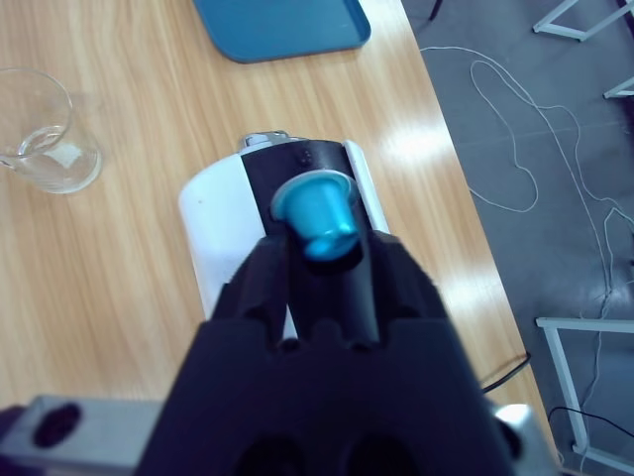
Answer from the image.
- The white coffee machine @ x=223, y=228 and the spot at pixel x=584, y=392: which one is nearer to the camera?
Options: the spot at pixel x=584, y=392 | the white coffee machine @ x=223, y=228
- the white coffee machine @ x=223, y=228
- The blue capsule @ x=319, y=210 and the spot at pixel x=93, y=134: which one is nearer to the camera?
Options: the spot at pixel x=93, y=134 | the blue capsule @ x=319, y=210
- the blue capsule @ x=319, y=210
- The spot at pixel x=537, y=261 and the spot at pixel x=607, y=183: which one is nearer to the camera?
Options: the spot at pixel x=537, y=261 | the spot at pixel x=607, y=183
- the spot at pixel x=537, y=261
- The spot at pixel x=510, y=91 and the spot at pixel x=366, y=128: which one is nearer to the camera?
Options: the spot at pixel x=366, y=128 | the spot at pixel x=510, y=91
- the spot at pixel x=366, y=128
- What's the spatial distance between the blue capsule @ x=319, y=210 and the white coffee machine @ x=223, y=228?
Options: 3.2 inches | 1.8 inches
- 1.8 inches
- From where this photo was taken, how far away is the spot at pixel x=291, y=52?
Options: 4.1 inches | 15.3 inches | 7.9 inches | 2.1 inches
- 15.3 inches
